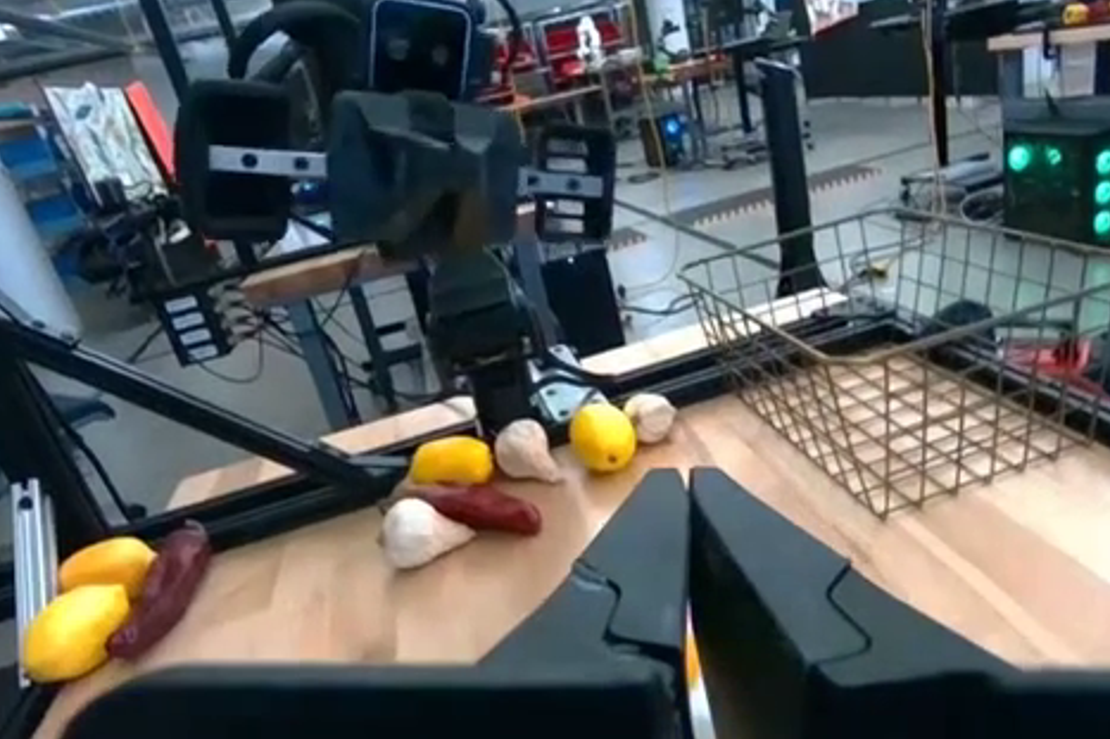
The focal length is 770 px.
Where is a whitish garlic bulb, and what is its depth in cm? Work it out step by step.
Position in the image: (521, 445)
Opposite edges: (512, 425), (533, 478)
Size in pixels = √((533 - 512)² + (478 - 425)²) = 57 px
Physical size ≈ 4.7 cm
Depth = focal length × physical size / size in pixels = 770 × 4.7 / 57 = 63.5 cm
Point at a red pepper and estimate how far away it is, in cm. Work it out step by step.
Position in the image: (486, 509)
Opposite edges: (424, 484), (539, 530)
Size in pixels = √((539 - 424)² + (530 - 484)²) = 124 px
Physical size ≈ 9.7 cm
Depth = focal length × physical size / size in pixels = 770 × 9.7 / 124 = 60.2 cm
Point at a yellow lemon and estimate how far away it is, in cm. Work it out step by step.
Position in the image: (600, 431)
Opposite edges: (587, 405), (619, 469)
Size in pixels = √((619 - 587)² + (469 - 405)²) = 72 px
Physical size ≈ 5.8 cm
Depth = focal length × physical size / size in pixels = 770 × 5.8 / 72 = 62.0 cm
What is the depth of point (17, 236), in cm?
438.8
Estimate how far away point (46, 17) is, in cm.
384.0
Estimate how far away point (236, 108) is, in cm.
31.3
